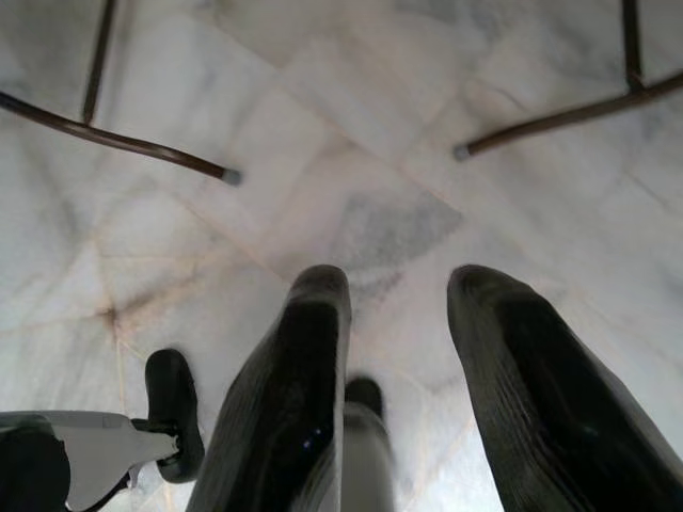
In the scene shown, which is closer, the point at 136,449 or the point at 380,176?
the point at 136,449

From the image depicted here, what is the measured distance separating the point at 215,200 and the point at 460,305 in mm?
699

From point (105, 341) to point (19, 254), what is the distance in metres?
0.242

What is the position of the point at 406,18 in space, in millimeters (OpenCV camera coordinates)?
(120, -439, 790)

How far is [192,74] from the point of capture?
0.808 m

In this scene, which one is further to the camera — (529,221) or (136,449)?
(529,221)

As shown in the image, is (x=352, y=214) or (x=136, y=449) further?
(x=352, y=214)

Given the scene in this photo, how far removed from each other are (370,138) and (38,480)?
611 millimetres

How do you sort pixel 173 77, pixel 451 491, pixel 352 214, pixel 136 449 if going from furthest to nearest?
1. pixel 173 77
2. pixel 352 214
3. pixel 451 491
4. pixel 136 449

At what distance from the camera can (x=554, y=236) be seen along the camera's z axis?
0.657 metres

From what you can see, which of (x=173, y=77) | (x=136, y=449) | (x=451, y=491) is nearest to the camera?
(x=136, y=449)

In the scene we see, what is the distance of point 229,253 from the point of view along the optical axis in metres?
0.711

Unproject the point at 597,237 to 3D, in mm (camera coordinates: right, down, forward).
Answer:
(389, -27, 650)

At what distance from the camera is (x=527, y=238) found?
661 millimetres

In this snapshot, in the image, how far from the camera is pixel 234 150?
748 mm

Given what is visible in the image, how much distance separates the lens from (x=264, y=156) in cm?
73.9

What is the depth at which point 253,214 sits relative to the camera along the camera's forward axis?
720 millimetres

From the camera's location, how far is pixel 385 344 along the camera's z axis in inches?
25.67

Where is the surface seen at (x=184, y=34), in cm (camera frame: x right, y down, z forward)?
(-31.1, -43.6, 84.0)

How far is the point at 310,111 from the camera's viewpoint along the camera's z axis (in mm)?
749

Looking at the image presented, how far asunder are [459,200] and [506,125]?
0.502 feet

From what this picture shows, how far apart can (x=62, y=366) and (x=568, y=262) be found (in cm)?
82.4

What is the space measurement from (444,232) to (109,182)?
23.49 inches
